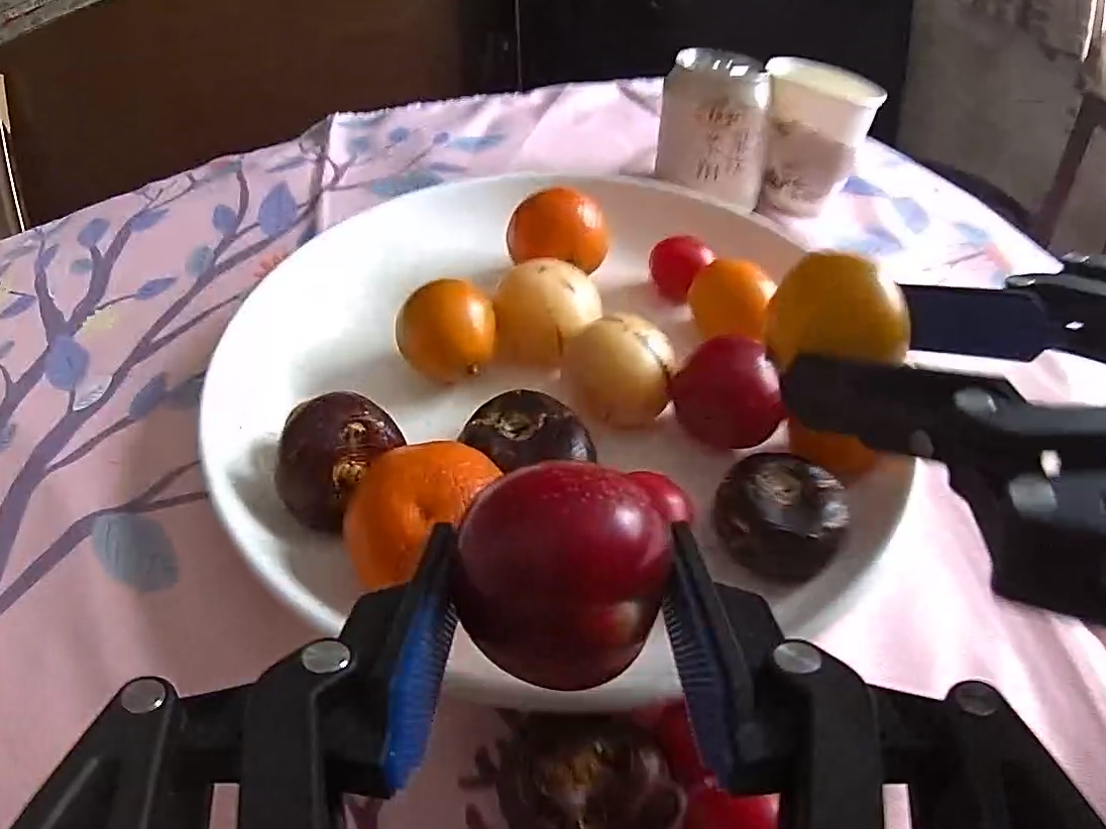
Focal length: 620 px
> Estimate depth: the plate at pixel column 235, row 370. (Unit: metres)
0.202m
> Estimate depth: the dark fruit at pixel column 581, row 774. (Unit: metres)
0.123m
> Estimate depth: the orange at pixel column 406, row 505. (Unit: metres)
0.144m
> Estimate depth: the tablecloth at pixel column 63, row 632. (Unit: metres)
0.148m
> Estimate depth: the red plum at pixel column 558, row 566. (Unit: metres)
0.092m
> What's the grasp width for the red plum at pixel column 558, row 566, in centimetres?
3.5cm
